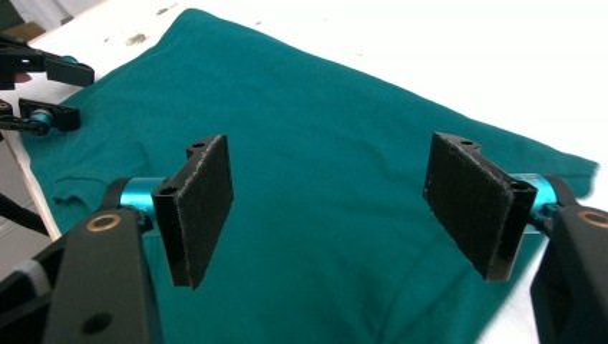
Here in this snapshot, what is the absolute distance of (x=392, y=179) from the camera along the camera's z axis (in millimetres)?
176

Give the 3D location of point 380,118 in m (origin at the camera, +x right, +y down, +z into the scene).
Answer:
(0.050, -0.035, 0.202)

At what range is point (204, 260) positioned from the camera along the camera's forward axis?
0.089m

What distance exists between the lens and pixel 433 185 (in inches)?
4.47

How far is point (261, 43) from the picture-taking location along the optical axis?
287 mm

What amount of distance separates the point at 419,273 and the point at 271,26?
28.1 centimetres

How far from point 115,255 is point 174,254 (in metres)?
0.020

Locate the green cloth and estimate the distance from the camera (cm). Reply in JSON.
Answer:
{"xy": [323, 159], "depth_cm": 19.5}

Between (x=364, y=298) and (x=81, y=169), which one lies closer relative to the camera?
(x=364, y=298)

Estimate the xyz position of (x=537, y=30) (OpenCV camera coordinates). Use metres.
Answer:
(0.182, -0.110, 0.240)

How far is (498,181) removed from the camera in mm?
79

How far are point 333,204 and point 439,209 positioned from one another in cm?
7.4

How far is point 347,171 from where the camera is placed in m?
0.185

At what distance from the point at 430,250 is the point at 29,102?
0.335 metres

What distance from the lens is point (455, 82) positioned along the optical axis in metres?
0.224

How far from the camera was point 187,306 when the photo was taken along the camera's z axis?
0.165 metres

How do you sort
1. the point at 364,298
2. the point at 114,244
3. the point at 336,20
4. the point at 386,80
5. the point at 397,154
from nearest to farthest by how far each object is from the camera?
1. the point at 114,244
2. the point at 364,298
3. the point at 397,154
4. the point at 386,80
5. the point at 336,20

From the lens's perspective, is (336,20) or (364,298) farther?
(336,20)
